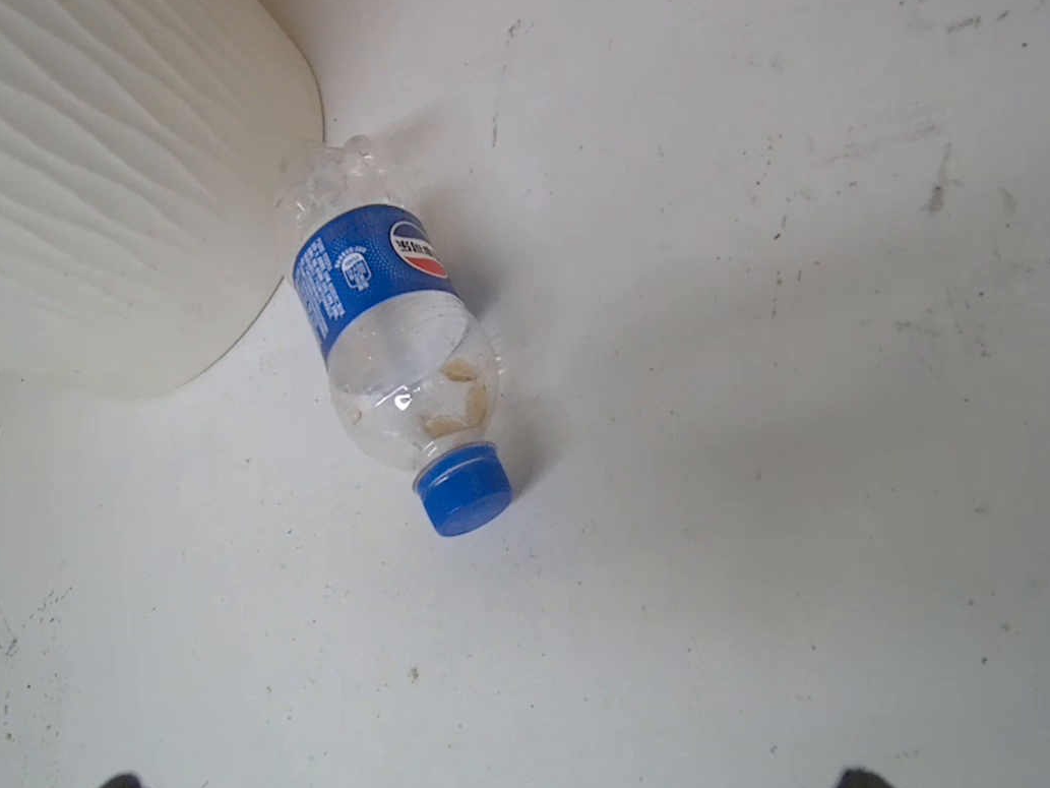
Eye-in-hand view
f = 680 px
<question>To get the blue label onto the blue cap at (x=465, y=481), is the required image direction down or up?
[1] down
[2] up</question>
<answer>1</answer>
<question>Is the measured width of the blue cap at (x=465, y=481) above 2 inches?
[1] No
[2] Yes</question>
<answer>1</answer>
